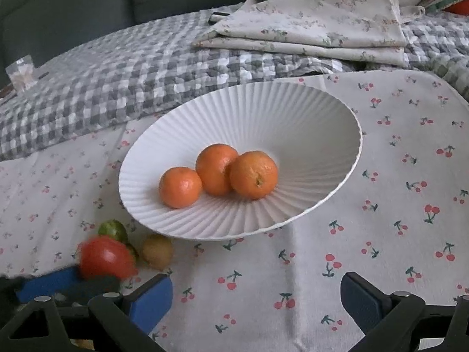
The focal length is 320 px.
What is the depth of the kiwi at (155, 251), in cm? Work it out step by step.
Real size ≈ 2.5 cm
Edges: (141, 247), (172, 257)
Size in pixels = sqrt((172 - 141)^2 + (257 - 247)^2) = 33 px
Distance from the camera = focal length * real size / size in pixels = 320 * 2.5 / 33 = 24.2 cm
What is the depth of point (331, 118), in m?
0.278
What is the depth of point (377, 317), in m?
0.091
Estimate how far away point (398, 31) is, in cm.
36.2
